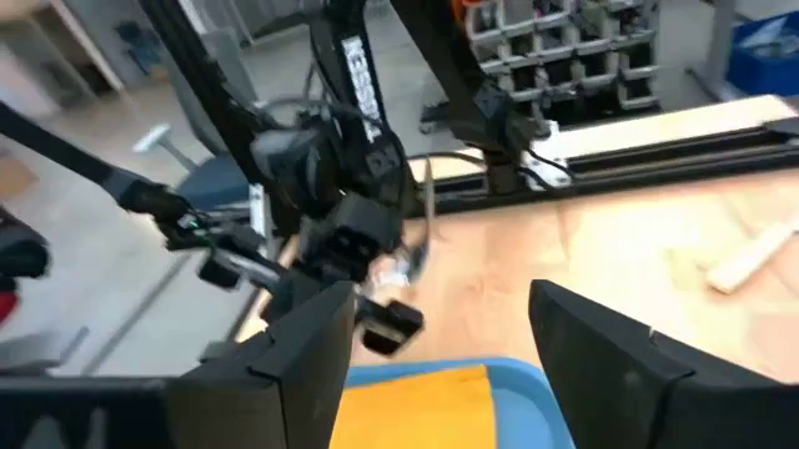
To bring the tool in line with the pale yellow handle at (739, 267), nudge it right.
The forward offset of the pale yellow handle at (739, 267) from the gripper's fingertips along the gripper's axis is 25.1 centimeters.
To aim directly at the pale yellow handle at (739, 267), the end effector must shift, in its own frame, down.
